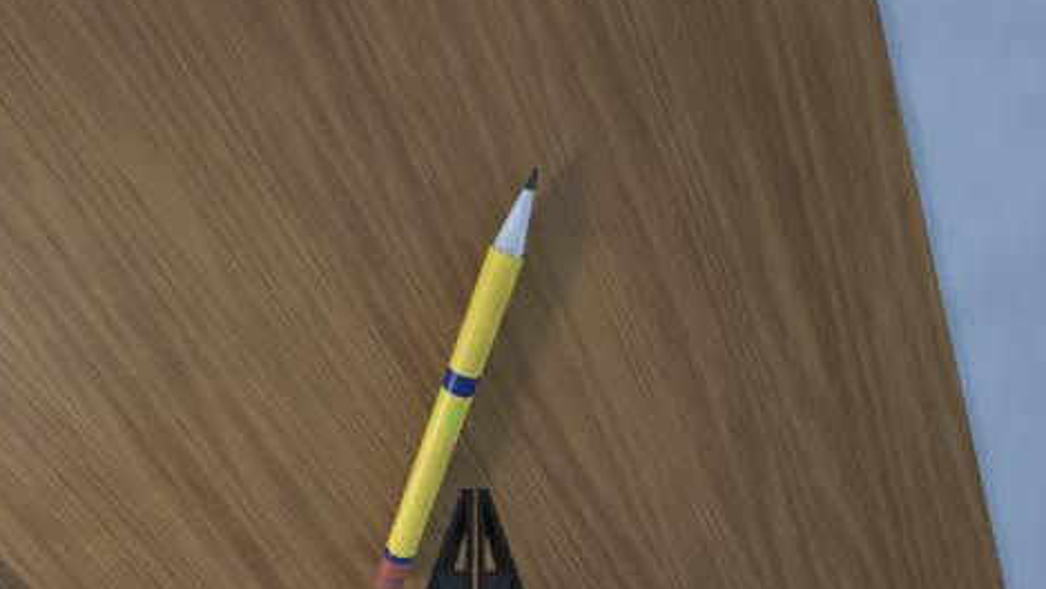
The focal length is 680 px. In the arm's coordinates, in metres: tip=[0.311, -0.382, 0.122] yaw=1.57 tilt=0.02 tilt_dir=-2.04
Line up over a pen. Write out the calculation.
Pen: at (458, 391)
Where the gripper would land: (479, 398)
Offset right in the picture ~ -0.006 m
Offset up in the picture ~ 0.007 m
Picture right, in the arm's axes = (cos(yaw), sin(yaw)) = (cos(1.57), sin(1.57)) = (0.001, 1.000)
Picture up, in the arm's axes = (-sin(yaw), cos(yaw)) = (-1.000, 0.001)
Move = offset right * picture right + offset up * picture up = -0.006 * (0.001, 1.000) + 0.007 * (-1.000, 0.001) = (-0.007, -0.006) m
New position = tip + move = (0.311, -0.382) + (-0.007, -0.006) = (0.304, -0.388) m
Distance to move = sqrt((-0.007)**2 + (-0.006)**2) = 0.009 m
Lined up before the move (within 0.02 m)? 0.009 < 0.02, so yes
